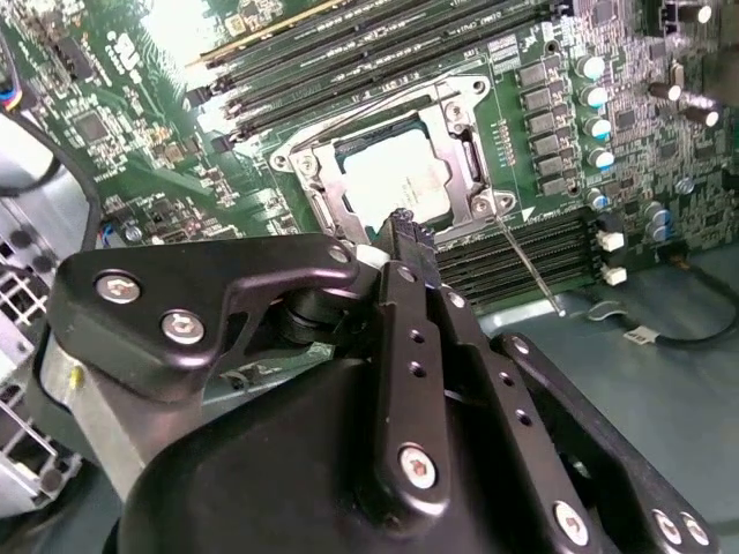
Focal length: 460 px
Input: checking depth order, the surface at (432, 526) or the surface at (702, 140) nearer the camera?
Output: The surface at (432, 526), I think.
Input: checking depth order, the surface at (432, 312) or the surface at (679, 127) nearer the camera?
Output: The surface at (432, 312), I think.
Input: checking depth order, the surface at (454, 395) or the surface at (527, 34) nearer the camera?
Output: The surface at (454, 395), I think.
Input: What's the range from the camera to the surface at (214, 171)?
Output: Its depth is about 21.6 cm.
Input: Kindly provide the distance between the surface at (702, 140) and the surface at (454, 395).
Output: They're about 19.4 cm apart.
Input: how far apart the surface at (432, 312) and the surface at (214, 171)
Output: Estimated: 14.5 cm.
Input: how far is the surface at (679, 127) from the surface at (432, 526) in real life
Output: Best guess: 21.7 cm.
